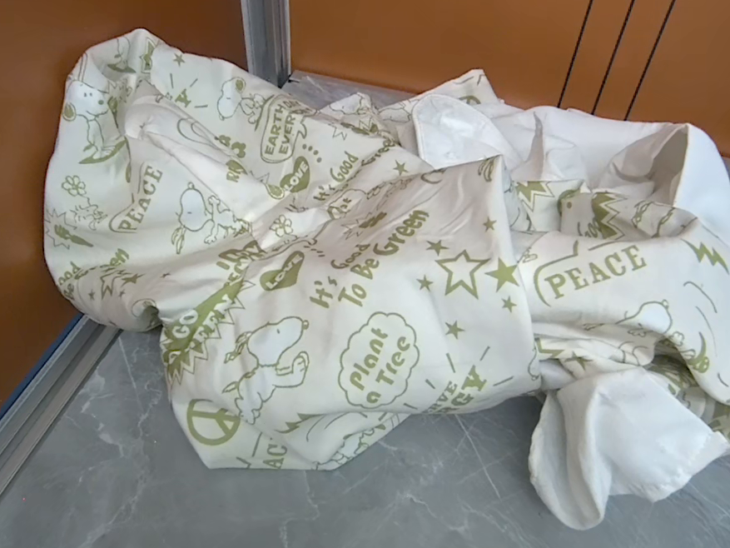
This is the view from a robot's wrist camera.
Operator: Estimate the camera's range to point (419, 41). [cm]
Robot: Maybe 63.7cm.
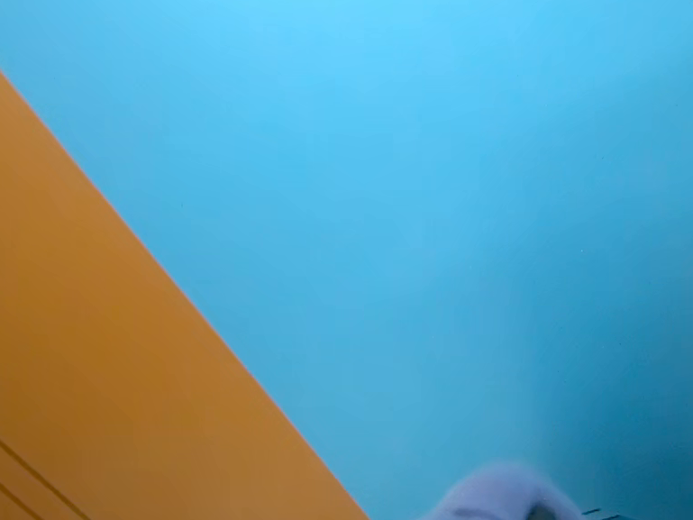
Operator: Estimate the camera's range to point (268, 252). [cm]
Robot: Maybe 37.4cm.
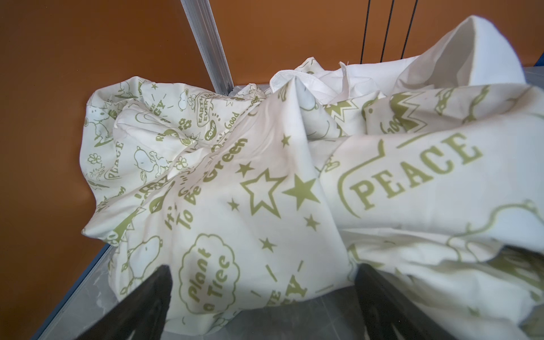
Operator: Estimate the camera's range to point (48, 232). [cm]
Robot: Maybe 22.9cm.
